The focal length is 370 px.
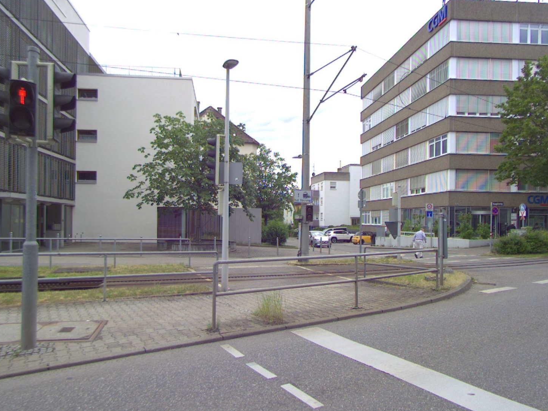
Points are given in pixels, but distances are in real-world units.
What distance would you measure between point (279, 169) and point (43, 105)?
28483 mm

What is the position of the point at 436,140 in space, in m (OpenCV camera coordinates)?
(15.90, -6.12, 37.87)

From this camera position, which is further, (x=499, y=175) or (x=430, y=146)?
(x=430, y=146)

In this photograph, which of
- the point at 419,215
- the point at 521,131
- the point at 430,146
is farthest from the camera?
the point at 430,146

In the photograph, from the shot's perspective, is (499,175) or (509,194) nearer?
(499,175)

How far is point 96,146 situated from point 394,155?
34328 millimetres

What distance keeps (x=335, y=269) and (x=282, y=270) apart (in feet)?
6.17

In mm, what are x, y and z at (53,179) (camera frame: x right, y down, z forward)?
(-13157, -1469, 21306)

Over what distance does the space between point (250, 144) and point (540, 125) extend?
99.7ft

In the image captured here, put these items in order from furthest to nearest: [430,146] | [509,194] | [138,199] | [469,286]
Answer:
1. [430,146]
2. [509,194]
3. [138,199]
4. [469,286]

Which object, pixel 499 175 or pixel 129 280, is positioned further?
pixel 499 175

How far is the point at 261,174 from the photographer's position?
3226 cm

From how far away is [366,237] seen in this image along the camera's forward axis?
4370 centimetres

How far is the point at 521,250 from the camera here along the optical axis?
21522mm

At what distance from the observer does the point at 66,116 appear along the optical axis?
4124 millimetres

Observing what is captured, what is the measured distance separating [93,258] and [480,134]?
35283 mm

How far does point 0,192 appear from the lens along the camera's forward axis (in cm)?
1432

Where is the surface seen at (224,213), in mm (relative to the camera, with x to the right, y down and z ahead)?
(-1165, 183, 8526)

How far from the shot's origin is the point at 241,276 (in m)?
10.4

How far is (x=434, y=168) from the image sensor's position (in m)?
37.3

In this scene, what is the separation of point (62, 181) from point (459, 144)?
33.3 meters

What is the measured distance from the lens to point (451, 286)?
842 centimetres

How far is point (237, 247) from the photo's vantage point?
2046cm
